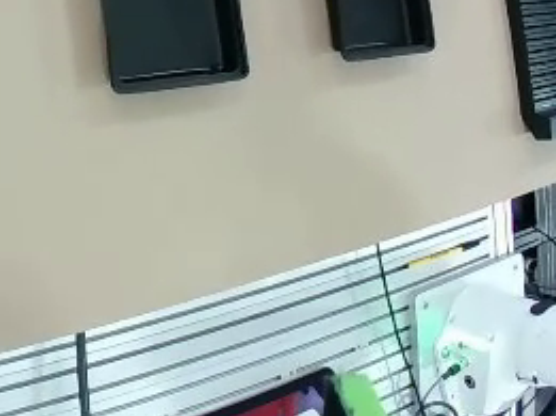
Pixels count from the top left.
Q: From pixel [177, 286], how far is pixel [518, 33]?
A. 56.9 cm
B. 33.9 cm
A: A. 56.9 cm
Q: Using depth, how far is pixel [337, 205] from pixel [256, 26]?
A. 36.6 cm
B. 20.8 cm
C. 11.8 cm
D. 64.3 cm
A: B. 20.8 cm
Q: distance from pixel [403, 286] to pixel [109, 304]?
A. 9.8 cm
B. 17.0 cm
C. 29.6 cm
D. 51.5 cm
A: D. 51.5 cm
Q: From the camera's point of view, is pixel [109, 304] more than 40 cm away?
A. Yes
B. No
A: A. Yes
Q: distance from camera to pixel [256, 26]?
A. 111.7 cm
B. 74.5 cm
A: B. 74.5 cm
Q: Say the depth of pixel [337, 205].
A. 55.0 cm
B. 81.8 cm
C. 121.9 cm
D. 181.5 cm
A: B. 81.8 cm
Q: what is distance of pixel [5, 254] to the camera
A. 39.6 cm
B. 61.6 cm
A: B. 61.6 cm
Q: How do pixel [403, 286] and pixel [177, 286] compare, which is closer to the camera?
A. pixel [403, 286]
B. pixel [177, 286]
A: B. pixel [177, 286]
